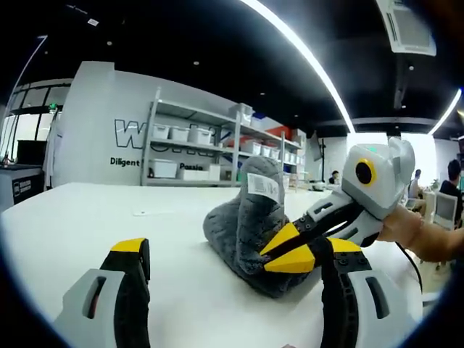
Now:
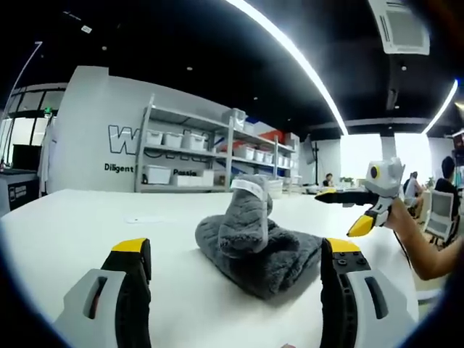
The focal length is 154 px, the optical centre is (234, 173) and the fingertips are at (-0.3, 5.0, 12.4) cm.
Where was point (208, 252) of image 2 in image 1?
[216, 246]
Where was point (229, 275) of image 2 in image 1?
[237, 272]
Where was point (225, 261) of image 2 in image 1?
[234, 257]
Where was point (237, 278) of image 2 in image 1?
[245, 275]
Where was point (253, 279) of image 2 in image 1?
[261, 276]
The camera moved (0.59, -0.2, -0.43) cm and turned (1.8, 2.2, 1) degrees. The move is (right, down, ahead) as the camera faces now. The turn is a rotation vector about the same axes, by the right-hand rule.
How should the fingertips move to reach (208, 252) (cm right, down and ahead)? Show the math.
Same point in image 1: (216, 246)
Lens distortion: small
Corrected for the turn = (216, 246) rotated by (-1.8, -2.2, -1) degrees = (211, 253)
Parallax in x = 211 - 208 = 3 px, too small to triangulate
Depth by eye ≈ 21.7 cm
Right of the camera ≈ -4.1 cm
Down from the camera ≈ 12.5 cm
From the fingertips = (right, down, depth) - fingertips = (-4.1, 12.5, 21.7) - (-0.3, 5.0, 12.4) = (-3.8, 7.5, 9.3) cm
Between the fingers? no
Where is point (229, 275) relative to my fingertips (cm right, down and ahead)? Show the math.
Same point in image 1: (237, 272)
Lens distortion: too large to triangulate
Depth by eye ≈ 17.0 cm
Right of the camera ≈ -0.7 cm
Down from the camera ≈ 13.5 cm
From the fingertips = (right, down, depth) - fingertips = (-0.7, 13.5, 17.0) - (-0.3, 5.0, 12.4) = (-0.4, 8.5, 4.6) cm
Between the fingers? no
